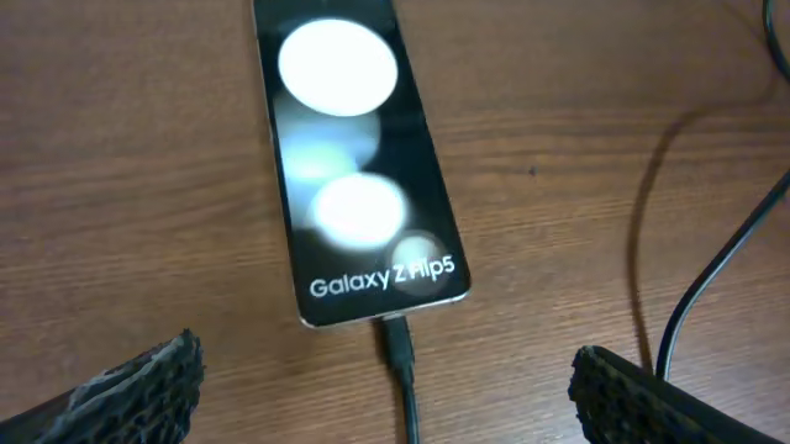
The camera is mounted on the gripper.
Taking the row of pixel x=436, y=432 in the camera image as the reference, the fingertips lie above it.
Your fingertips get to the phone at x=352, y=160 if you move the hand 1.8 cm to the left, 2.0 cm up and 9.8 cm forward.
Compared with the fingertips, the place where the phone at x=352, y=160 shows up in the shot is higher.
